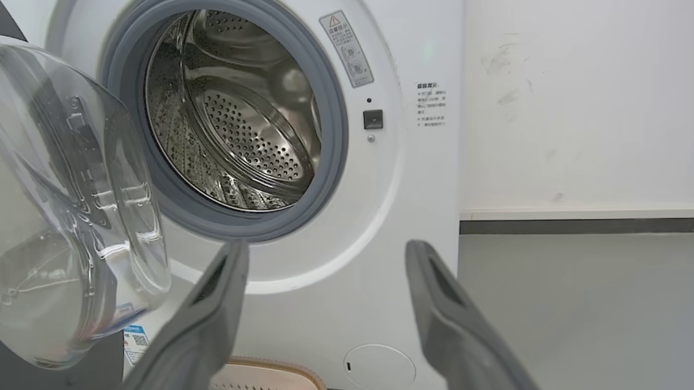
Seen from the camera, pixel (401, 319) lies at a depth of five hundred sixty-seven millimetres.
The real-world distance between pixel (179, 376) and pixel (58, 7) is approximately five hundred seventy-eight millimetres.
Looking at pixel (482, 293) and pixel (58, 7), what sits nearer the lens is pixel (58, 7).
